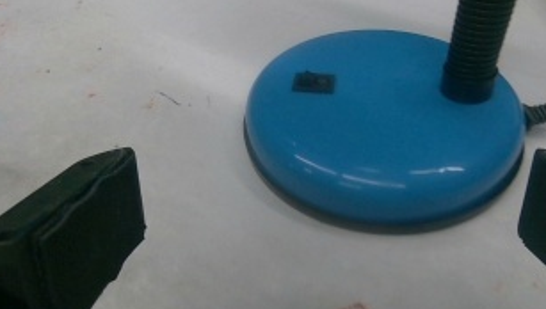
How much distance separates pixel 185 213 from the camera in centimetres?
17.9

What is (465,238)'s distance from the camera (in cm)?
15.4

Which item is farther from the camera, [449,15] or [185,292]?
[449,15]

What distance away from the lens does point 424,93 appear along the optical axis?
0.186 metres

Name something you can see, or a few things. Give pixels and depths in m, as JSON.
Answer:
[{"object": "small black switch", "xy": [315, 80], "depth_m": 0.199}]

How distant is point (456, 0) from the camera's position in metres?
0.318

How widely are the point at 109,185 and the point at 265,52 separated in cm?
21.8

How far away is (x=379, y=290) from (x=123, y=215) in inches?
3.97

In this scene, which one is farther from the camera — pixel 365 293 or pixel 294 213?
pixel 294 213

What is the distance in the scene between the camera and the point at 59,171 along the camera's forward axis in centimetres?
20.8

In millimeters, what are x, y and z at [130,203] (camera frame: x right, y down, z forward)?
(-30, 10, 84)

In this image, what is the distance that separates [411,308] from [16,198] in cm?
18.7

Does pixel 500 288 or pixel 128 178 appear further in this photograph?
pixel 500 288

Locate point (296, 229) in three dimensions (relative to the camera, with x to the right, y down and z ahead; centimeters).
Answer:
(1.0, 3.2, 16.6)

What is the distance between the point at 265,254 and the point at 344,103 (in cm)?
8.0

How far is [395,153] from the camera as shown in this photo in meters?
0.158

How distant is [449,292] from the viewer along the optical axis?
14.0cm

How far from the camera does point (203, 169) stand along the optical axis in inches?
7.80
